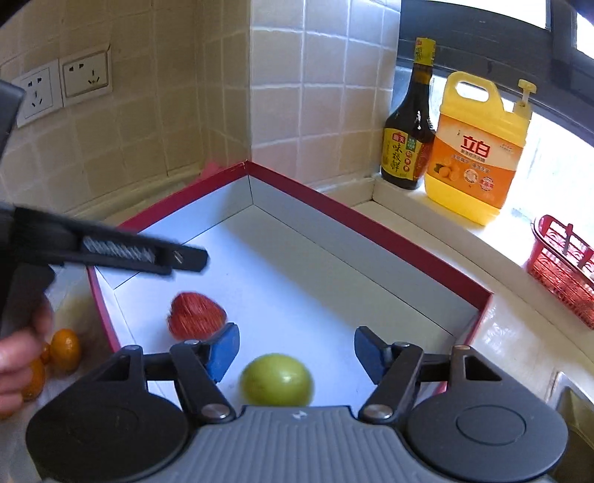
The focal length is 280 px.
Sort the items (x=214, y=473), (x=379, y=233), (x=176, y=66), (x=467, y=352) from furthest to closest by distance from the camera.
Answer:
1. (x=176, y=66)
2. (x=379, y=233)
3. (x=467, y=352)
4. (x=214, y=473)

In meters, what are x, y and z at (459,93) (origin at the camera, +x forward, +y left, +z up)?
(0.307, -0.239, 0.253)

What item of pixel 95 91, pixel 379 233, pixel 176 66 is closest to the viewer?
pixel 379 233

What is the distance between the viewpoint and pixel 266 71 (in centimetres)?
26.2

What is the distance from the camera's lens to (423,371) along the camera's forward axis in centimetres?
8.3

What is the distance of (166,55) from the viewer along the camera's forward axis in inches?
12.31

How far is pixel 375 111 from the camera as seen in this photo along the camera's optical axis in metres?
0.393

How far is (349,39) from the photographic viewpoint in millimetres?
286

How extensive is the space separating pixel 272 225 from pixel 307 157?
121 millimetres

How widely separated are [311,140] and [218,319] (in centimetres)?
27.2

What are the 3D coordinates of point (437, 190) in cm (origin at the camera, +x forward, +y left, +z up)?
(39.9, -22.4, 11.6)

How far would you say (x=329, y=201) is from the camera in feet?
0.833

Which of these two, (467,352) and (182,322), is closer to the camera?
(467,352)

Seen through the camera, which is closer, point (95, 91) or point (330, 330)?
point (330, 330)

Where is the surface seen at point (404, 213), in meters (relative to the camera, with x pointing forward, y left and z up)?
(0.447, -0.182, 0.084)

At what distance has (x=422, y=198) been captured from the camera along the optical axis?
0.426m

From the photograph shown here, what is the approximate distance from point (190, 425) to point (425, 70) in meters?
0.493

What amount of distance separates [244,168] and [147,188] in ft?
0.719

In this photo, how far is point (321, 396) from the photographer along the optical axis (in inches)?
7.42

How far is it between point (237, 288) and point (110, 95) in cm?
36.6

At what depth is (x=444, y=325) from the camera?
21.4cm

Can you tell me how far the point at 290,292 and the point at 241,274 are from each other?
0.056 metres

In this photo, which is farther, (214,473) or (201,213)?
(201,213)
